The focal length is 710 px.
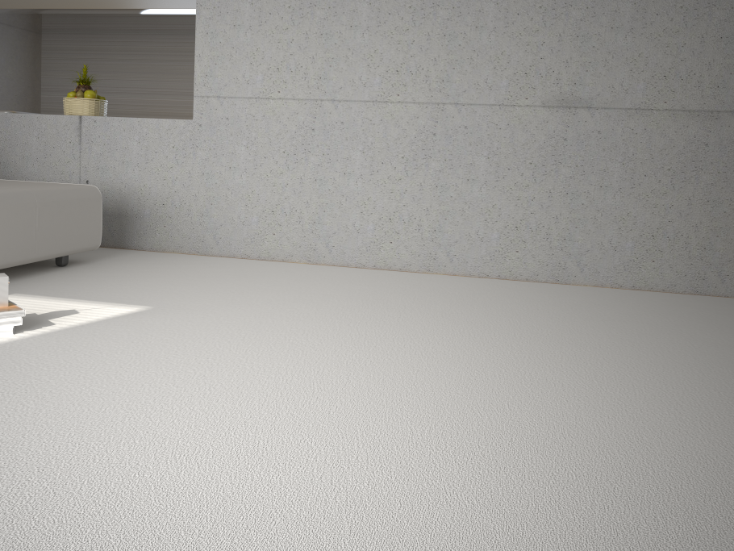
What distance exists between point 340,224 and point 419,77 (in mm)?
1177

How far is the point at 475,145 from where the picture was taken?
483cm

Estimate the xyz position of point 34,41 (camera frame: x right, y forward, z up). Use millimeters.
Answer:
(-4662, 9694, 3267)

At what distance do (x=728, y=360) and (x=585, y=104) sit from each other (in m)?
2.13

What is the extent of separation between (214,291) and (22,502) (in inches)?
96.2

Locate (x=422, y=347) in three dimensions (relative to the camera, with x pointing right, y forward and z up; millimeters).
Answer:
(236, 3095, -304)

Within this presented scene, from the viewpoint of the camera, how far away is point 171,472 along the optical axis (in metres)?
1.83

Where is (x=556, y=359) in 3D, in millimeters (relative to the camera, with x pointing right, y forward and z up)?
(784, 3009, -344)

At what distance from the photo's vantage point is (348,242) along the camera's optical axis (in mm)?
5126

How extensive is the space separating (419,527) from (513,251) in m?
3.46

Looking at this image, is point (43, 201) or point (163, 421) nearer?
point (163, 421)

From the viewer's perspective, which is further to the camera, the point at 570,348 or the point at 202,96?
the point at 202,96

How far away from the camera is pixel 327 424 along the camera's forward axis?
218 cm

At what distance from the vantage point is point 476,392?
100 inches

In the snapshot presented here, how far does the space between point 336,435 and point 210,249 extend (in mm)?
3487

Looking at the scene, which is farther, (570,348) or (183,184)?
(183,184)

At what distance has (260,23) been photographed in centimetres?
501

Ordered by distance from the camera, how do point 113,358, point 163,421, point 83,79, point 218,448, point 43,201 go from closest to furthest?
point 218,448 → point 163,421 → point 113,358 → point 43,201 → point 83,79

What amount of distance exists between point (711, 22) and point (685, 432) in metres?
3.22

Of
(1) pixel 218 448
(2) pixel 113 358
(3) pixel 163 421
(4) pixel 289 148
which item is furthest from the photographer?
(4) pixel 289 148

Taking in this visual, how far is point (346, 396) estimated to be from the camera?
2437 mm

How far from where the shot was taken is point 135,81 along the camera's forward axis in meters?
9.63

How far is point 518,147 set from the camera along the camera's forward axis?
4772 millimetres
